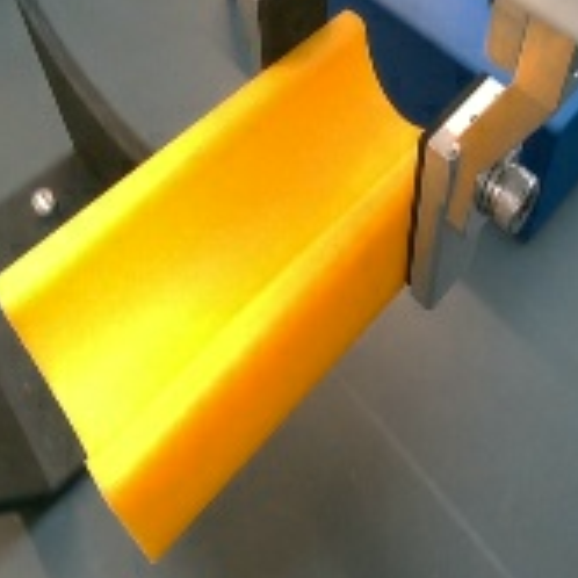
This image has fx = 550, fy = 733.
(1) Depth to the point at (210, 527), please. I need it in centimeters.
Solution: 19.2 centimeters
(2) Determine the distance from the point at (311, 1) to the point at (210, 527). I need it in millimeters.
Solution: 134 millimeters
